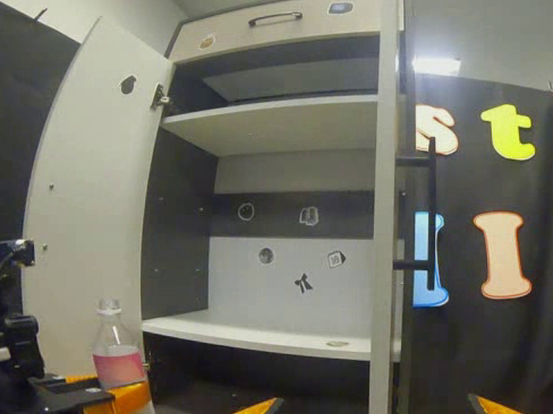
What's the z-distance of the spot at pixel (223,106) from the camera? 40.1 in
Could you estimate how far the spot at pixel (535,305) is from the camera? 35.9 in
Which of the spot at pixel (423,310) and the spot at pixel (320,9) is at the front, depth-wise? The spot at pixel (320,9)
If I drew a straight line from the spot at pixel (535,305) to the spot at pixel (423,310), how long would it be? 15.3 in
